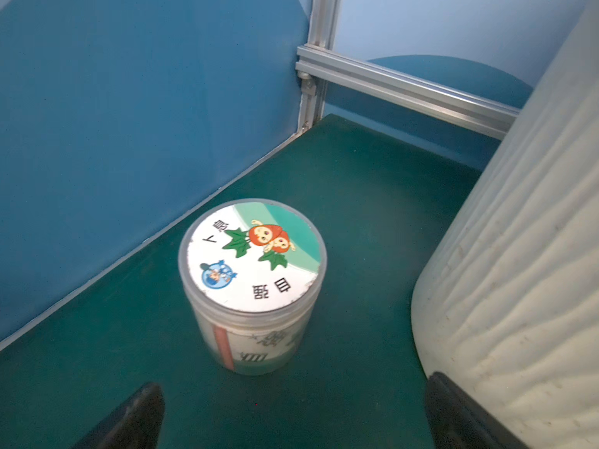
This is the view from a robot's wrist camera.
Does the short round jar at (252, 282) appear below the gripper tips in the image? No.
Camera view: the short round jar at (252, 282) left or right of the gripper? Easy: left.
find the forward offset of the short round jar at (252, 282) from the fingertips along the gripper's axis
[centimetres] The short round jar at (252, 282) is 4.7 centimetres ahead.
